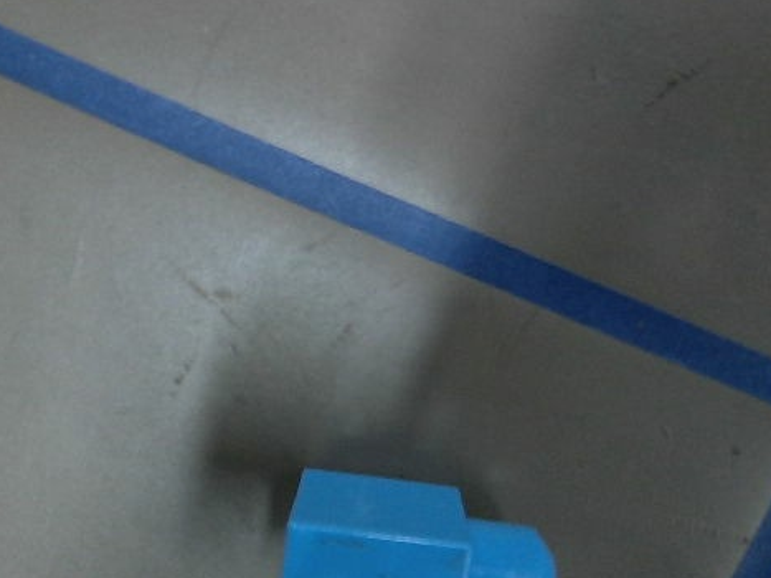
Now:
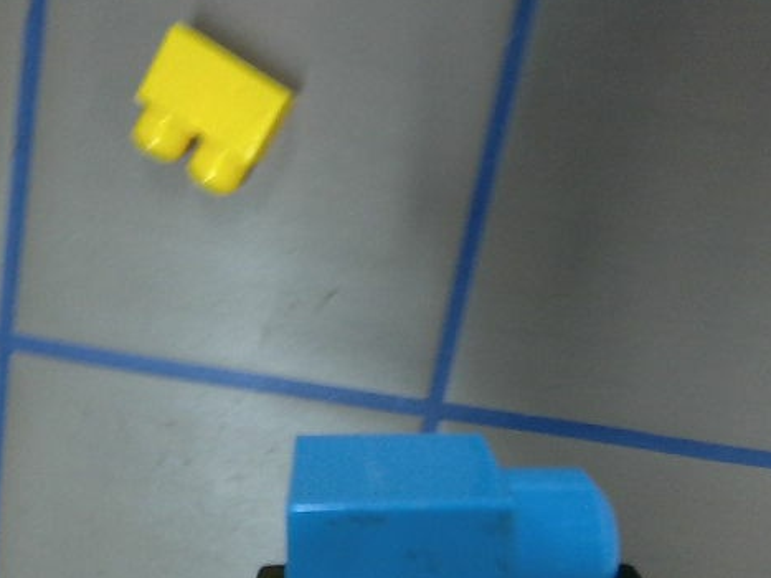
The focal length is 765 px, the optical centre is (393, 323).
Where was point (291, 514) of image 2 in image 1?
moved
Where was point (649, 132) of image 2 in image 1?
out of view
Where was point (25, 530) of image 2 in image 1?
out of view
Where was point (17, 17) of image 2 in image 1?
out of view
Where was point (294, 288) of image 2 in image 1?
[607, 35]
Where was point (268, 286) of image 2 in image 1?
[546, 15]
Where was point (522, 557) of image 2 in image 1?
moved
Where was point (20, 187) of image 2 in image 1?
out of view
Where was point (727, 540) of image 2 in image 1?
out of view
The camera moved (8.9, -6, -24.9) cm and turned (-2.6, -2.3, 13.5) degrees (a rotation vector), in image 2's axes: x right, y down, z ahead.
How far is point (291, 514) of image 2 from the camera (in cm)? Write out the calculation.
In image 1: it moved, so can't triangulate
Depth by eye ~ 11.9 cm
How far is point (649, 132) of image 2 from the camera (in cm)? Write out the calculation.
In image 1: out of view, so can't triangulate
Depth by eye ~ 39.1 cm
